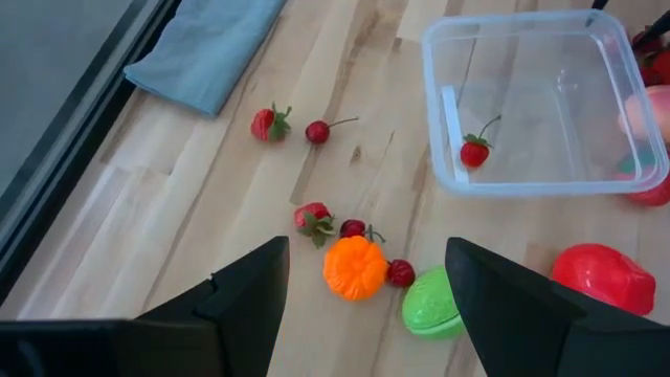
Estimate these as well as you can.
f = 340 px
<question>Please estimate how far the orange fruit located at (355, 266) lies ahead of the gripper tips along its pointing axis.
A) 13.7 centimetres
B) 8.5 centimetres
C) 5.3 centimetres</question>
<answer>A</answer>
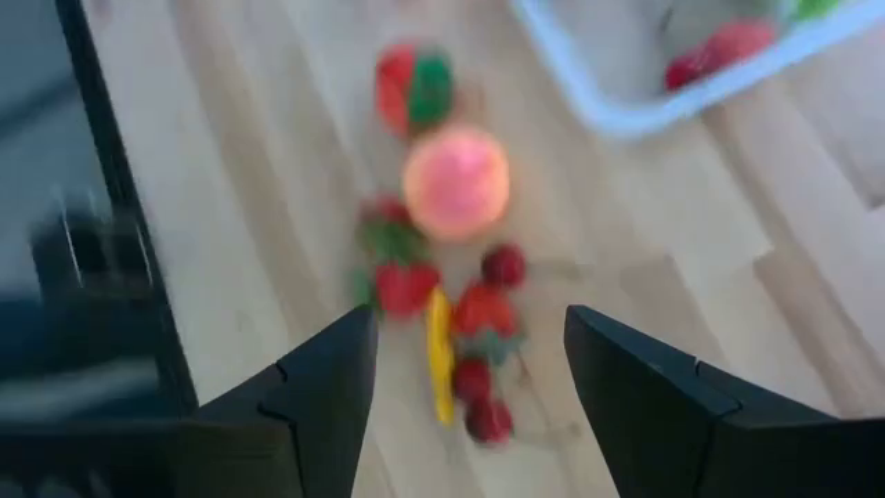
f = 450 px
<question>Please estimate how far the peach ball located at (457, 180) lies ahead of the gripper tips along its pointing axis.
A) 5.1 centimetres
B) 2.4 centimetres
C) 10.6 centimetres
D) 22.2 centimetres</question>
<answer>C</answer>
